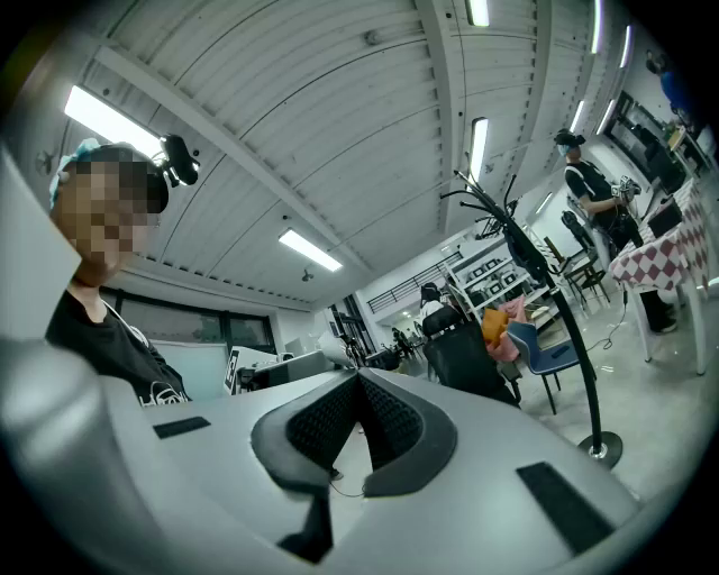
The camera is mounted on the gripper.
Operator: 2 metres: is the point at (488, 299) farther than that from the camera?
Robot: Yep
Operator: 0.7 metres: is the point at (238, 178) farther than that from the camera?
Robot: Yep
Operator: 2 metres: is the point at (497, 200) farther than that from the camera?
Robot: Yep
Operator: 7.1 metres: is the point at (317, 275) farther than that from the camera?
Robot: Nope
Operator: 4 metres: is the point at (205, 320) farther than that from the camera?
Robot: Nope
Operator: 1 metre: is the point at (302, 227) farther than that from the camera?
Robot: Yep
